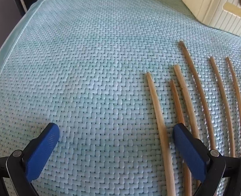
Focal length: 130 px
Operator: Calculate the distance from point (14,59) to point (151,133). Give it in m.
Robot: 0.206
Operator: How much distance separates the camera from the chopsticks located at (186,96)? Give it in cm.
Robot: 12.7
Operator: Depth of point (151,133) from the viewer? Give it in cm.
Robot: 11.4
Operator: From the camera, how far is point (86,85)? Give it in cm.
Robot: 13.2
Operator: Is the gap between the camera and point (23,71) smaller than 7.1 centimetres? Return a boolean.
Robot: False
